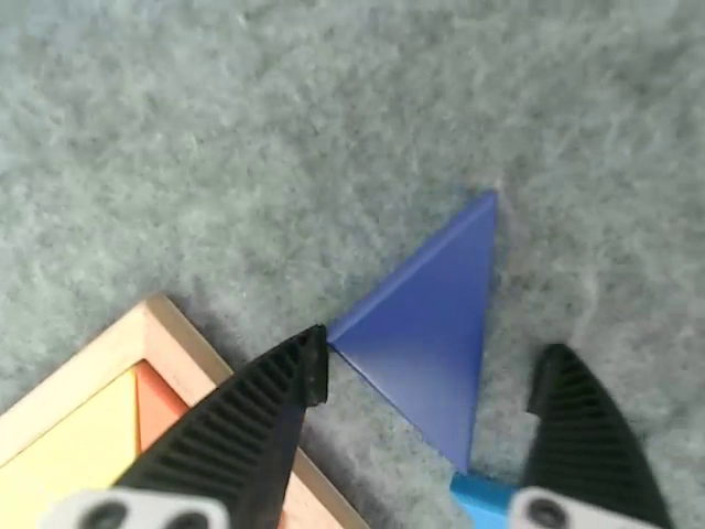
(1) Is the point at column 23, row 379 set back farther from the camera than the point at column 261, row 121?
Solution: yes
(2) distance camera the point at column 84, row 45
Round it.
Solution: 12 cm or so.
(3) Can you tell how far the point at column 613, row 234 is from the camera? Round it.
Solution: Its depth is about 11 cm.
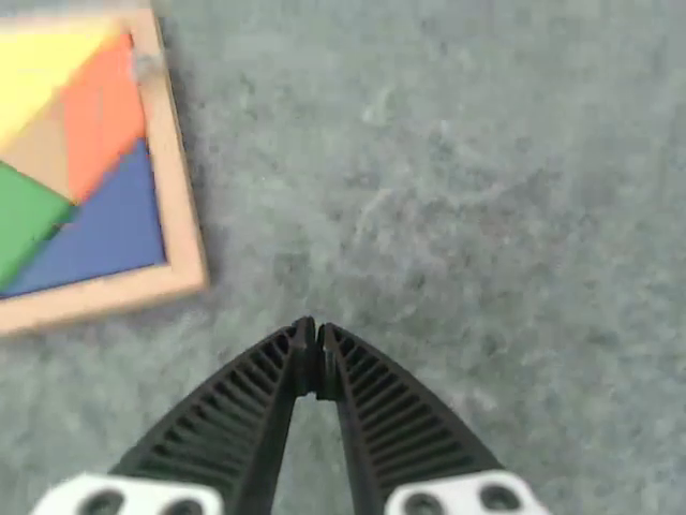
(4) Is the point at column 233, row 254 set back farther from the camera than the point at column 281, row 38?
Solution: no
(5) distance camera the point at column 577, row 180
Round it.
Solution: 20 cm or so.
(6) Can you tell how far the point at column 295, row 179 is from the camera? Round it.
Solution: Its depth is about 19 cm.
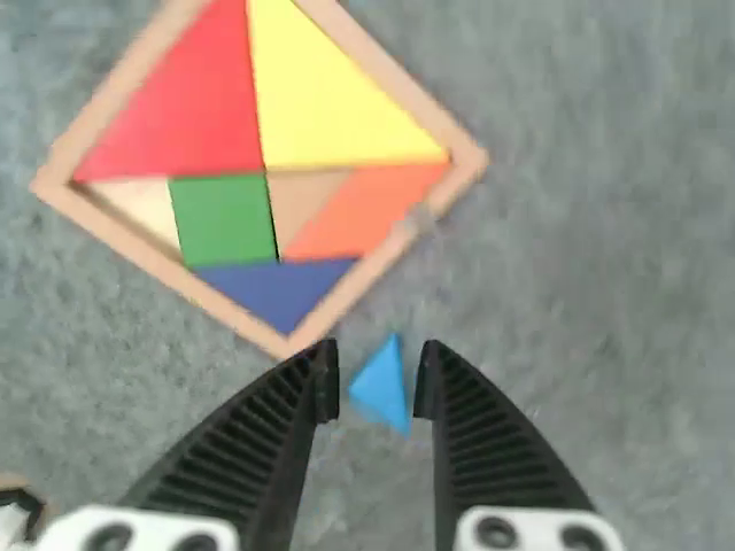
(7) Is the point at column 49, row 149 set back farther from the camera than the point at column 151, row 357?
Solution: no
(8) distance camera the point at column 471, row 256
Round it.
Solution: 22 cm or so.
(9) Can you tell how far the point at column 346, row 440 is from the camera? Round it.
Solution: Its depth is about 25 cm.
